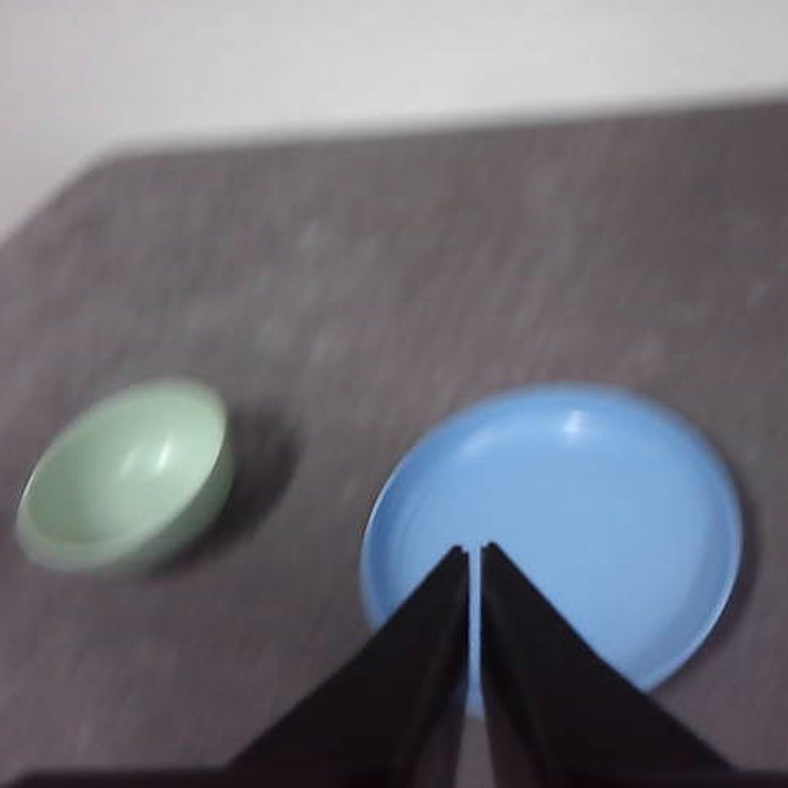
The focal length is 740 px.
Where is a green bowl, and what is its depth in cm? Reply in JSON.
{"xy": [127, 476], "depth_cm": 51.2}
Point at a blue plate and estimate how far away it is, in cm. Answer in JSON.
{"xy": [557, 532], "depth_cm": 41.6}
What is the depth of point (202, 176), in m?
0.856
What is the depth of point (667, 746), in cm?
6.9
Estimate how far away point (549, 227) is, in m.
0.616
